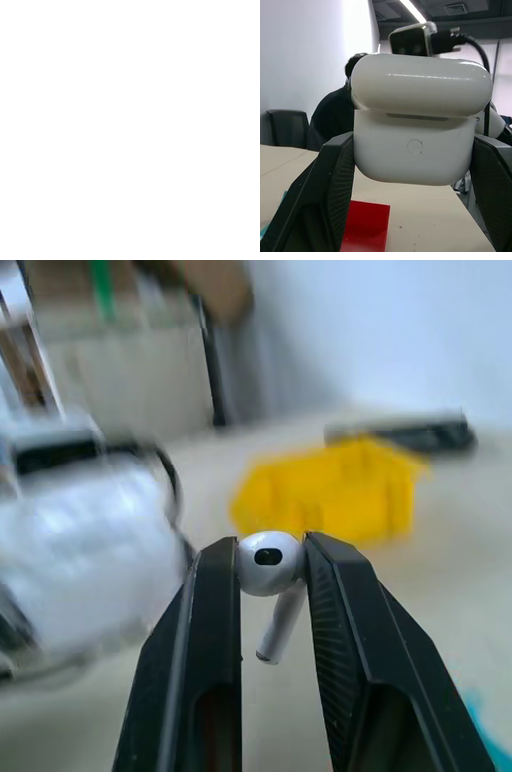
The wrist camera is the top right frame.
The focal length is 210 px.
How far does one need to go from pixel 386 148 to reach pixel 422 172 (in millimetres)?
18

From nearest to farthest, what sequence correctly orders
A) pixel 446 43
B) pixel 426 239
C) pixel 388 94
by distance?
pixel 388 94
pixel 446 43
pixel 426 239

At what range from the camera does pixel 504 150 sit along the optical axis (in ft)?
0.239

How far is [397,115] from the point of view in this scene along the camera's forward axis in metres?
0.083

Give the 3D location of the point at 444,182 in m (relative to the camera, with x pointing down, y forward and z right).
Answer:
(0.023, 0.087, 0.024)

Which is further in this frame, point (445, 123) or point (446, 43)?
point (446, 43)

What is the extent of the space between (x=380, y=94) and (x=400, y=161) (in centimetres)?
2.9

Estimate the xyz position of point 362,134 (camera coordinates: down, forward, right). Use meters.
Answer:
(0.003, 0.088, -0.010)

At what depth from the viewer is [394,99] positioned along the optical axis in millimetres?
76

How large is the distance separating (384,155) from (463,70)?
0.044 m

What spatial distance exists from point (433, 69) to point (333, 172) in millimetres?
48

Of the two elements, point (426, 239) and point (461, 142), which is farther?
point (426, 239)

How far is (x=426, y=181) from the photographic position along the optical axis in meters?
0.088

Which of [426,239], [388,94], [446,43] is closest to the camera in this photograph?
[388,94]

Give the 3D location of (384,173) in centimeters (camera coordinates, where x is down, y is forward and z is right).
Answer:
(2.0, 8.9, 0.0)

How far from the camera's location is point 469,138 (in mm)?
84

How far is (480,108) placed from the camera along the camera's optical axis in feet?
0.249

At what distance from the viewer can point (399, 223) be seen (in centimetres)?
32.0

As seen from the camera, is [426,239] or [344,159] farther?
[426,239]

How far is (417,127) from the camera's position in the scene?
0.084m

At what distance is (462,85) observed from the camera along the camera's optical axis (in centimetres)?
7.2

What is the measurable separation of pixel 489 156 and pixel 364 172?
0.050m

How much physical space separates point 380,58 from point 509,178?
59 mm
